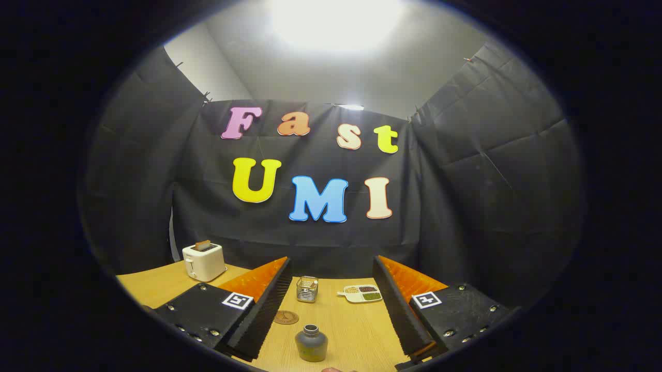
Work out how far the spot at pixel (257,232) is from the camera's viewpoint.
About 888 millimetres
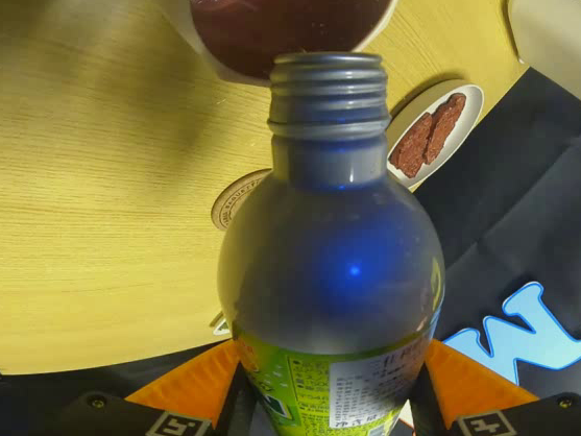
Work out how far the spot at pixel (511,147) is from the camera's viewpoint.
About 592 millimetres
